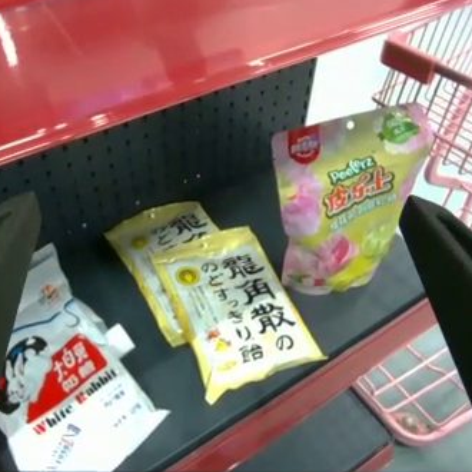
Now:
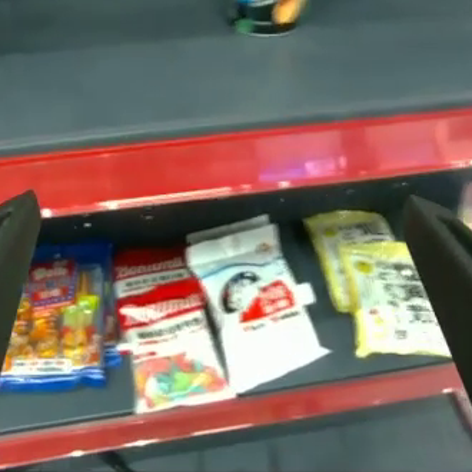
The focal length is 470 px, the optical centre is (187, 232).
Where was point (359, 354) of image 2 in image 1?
[210, 399]
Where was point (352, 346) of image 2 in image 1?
[201, 389]
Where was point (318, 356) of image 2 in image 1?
[156, 424]
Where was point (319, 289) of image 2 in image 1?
[139, 325]
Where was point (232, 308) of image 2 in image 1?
[13, 403]
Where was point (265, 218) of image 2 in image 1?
[49, 248]
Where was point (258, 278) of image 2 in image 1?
[44, 343]
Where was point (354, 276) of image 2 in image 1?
[177, 293]
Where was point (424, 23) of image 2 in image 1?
out of view
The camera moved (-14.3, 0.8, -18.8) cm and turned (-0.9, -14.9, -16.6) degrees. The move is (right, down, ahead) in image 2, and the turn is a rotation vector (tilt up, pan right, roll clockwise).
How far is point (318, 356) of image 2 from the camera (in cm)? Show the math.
In image 1: (156, 424)
Lens distortion: small
Corrected for the turn = (156, 424) rotated by (0.9, 14.9, 16.6) degrees = (225, 417)
Shift in x = 225 − 318 = -93 px
Pixels from centre = 225 − 187 = 38 px
Depth = (focal length × move right − pixels from centre × move ahead) / shift = (470 × (-14.3) − 38 × (-18.8)) / (-93) = (-6721 − (-714.4)) / (-93) = -6006.6 / (-93) = 64.6 cm
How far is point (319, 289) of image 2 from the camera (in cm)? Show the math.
In image 1: (139, 325)
Lens distortion: small
Corrected for the turn = (139, 325) rotated by (0.9, 14.9, 16.6) degrees = (237, 318)
Shift in x = 237 − 319 = -82 px
Pixels from centre = 237 − 187 = 50 px
Depth = (focal length × move right − pixels from centre × move ahead) / shift = (470 × (-14.3) − 50 × (-18.8)) / (-82) = (-6721 − (-940)) / (-82) = -5781 / (-82) = 70.5 cm
